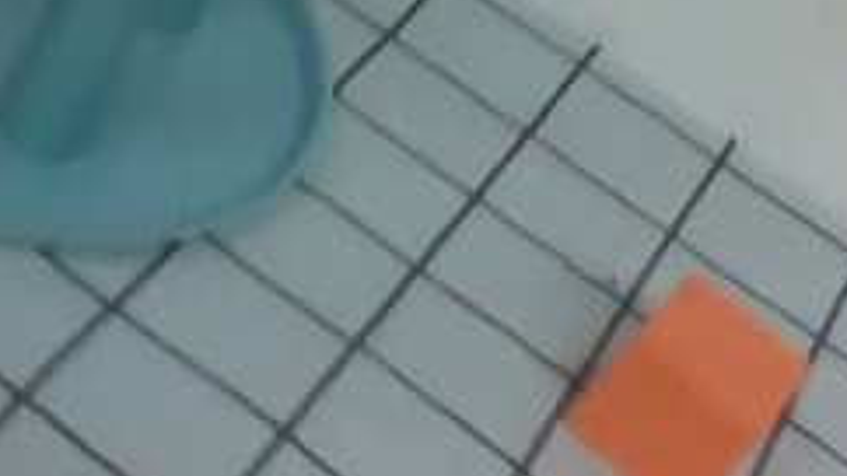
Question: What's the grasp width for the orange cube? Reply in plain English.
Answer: In reality, the orange cube is 4.8 cm wide.

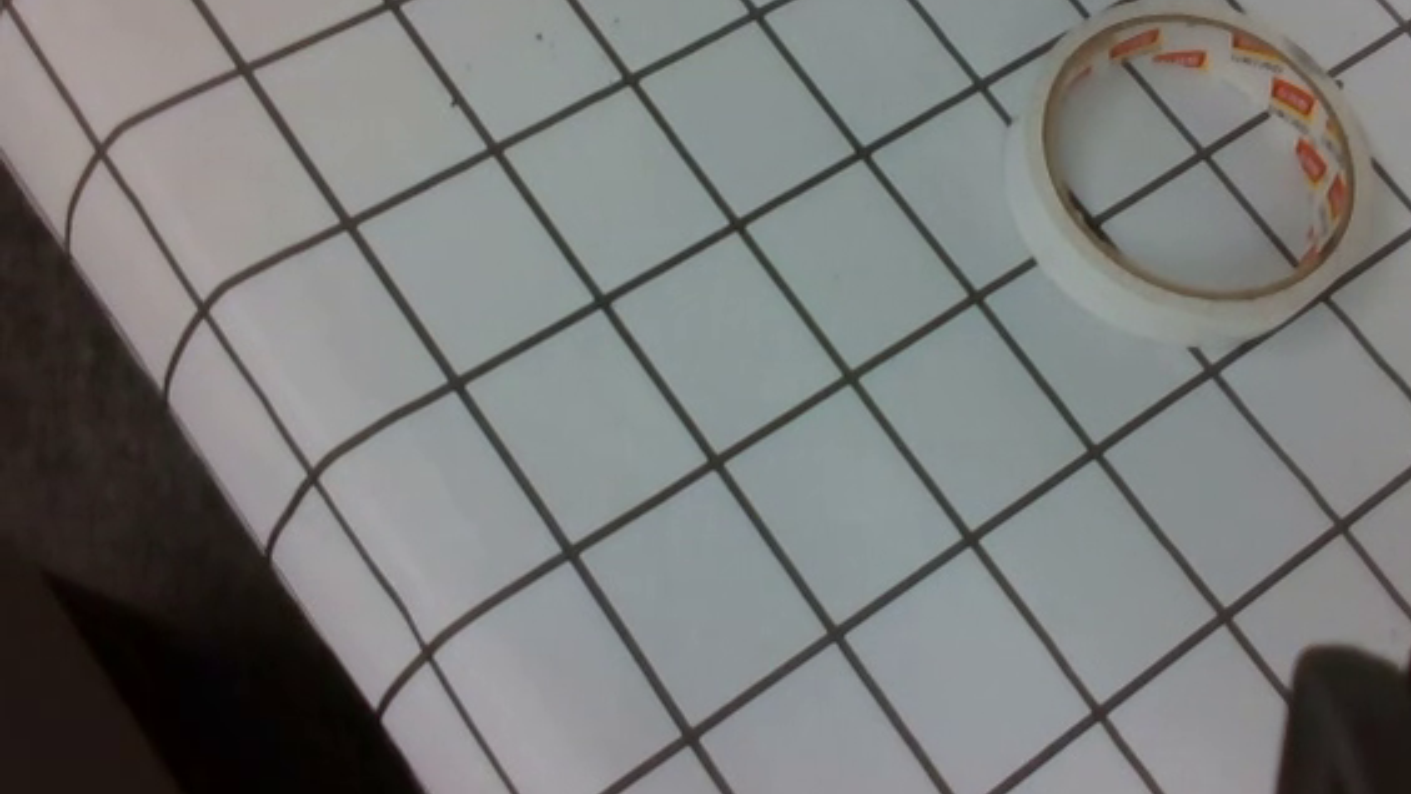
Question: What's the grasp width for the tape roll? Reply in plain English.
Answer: In reality, the tape roll is 8.9 cm wide.

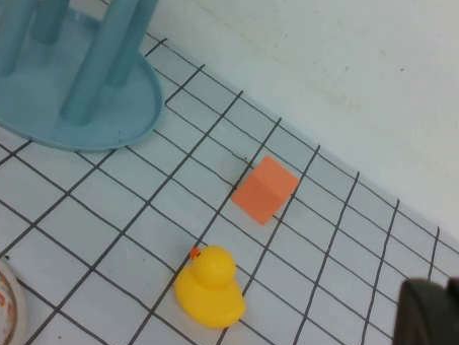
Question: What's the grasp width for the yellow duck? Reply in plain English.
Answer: In reality, the yellow duck is 4.1 cm wide.

